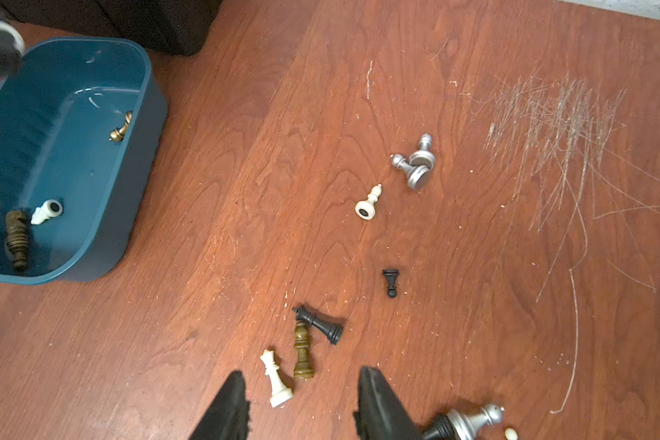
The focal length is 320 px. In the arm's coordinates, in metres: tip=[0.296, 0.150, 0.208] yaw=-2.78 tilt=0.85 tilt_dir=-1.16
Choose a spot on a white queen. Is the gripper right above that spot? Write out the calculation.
White queen: pixel (276, 379)
Going straight down, the gripper lands at: (321, 361)
Gap right in the picture ~ -0.037 m
Gap up in the picture ~ -0.013 m
Picture right, in the arm's axes = (cos(yaw), sin(yaw)) = (cos(-2.78), sin(-2.78)) = (-0.935, -0.354)
Picture up, in the arm's axes = (-sin(yaw), cos(yaw)) = (0.354, -0.935)
Move = gap right * picture right + gap up * picture up = -0.037 * (-0.935, -0.354) + (-0.013) * (0.354, -0.935) = (0.030, 0.025) m
New position = tip + move = (0.296, 0.150) + (0.030, 0.025) = (0.326, 0.175) m
Length of the move = sqrt(0.030**2 + 0.025**2) = 0.039 m
Lined up (within 0.02 m)? 0.039 >= 0.02, so no
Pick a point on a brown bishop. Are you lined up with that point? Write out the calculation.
Brown bishop: pixel (302, 352)
Going straight down, the gripper lands at: (321, 361)
Gap right in the picture ~ -0.016 m
Gap up in the picture ~ 0.007 m
Picture right, in the arm's axes = (cos(yaw), sin(yaw)) = (cos(-2.78), sin(-2.78)) = (-0.935, -0.354)
Picture up, in the arm's axes = (-sin(yaw), cos(yaw)) = (0.354, -0.935)
Move = gap right * picture right + gap up * picture up = -0.016 * (-0.935, -0.354) + 0.007 * (0.354, -0.935) = (0.017, -0.001) m
New position = tip + move = (0.296, 0.150) + (0.017, -0.001) = (0.313, 0.149) m
Length of the move = sqrt(0.017**2 + (-0.001)**2) = 0.017 m
Lined up (within 0.02 m)? 0.017 < 0.02, so yes
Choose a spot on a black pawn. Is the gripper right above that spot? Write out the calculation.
Black pawn: pixel (391, 281)
Going straight down, the gripper lands at: (321, 361)
Gap right in the picture ~ 0.064 m
Gap up in the picture ~ 0.064 m
Picture right, in the arm's axes = (cos(yaw), sin(yaw)) = (cos(-2.78), sin(-2.78)) = (-0.935, -0.354)
Picture up, in the arm's axes = (-sin(yaw), cos(yaw)) = (0.354, -0.935)
Move = gap right * picture right + gap up * picture up = 0.064 * (-0.935, -0.354) + 0.064 * (0.354, -0.935) = (-0.037, -0.082) m
New position = tip + move = (0.296, 0.150) + (-0.037, -0.082) = (0.259, 0.068) m
Length of the move = sqrt((-0.037)**2 + (-0.082)**2) = 0.090 m
Lined up (within 0.02 m)? 0.090 >= 0.02, so no
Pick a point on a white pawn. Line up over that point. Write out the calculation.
White pawn: pixel (369, 202)
Going straight down, the gripper lands at: (321, 361)
Gap right in the picture ~ 0.048 m
Gap up in the picture ~ 0.134 m
Picture right, in the arm's axes = (cos(yaw), sin(yaw)) = (cos(-2.78), sin(-2.78)) = (-0.935, -0.354)
Picture up, in the arm's axes = (-sin(yaw), cos(yaw)) = (0.354, -0.935)
Move = gap right * picture right + gap up * picture up = 0.048 * (-0.935, -0.354) + 0.134 * (0.354, -0.935) = (0.003, -0.142) m
New position = tip + move = (0.296, 0.150) + (0.003, -0.142) = (0.299, 0.008) m
Length of the move = sqrt(0.003**2 + (-0.142)**2) = 0.142 m
Lined up before moving (within 0.02 m)? 0.142 >= 0.02, so no
